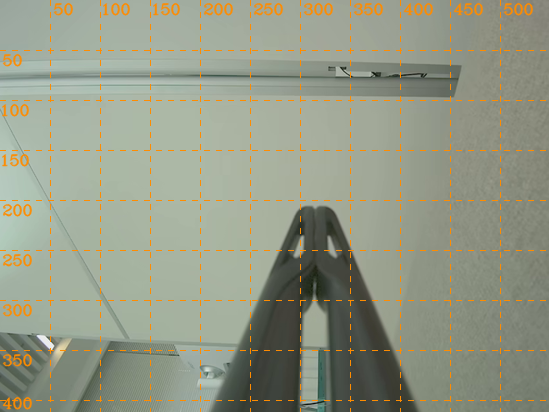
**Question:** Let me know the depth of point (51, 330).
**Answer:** approximately 136.0 cm

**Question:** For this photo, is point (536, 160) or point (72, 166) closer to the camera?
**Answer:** point (536, 160)

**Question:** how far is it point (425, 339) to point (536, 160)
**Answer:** approximately 29.3 cm

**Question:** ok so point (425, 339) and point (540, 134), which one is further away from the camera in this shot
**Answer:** point (425, 339)

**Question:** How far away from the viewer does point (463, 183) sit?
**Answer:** approximately 29.0 cm

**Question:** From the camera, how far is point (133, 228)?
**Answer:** approximately 96.3 cm

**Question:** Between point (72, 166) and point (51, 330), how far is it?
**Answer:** approximately 86.1 cm

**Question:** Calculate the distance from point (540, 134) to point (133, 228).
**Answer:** approximately 97.4 cm

